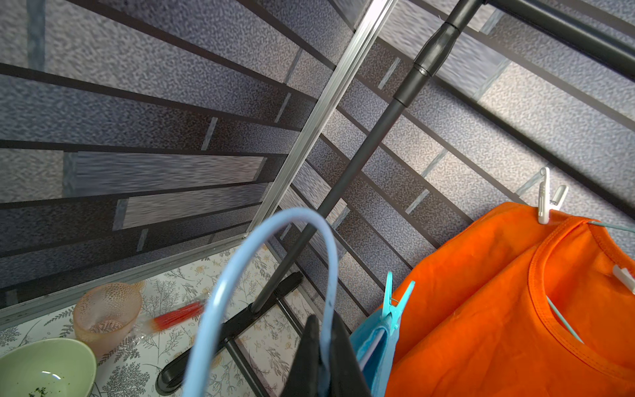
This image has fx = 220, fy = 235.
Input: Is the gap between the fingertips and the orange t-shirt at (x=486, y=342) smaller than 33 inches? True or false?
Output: True.
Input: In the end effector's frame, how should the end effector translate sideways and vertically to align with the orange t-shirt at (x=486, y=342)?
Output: Right 8.9 inches; down 8.5 inches.
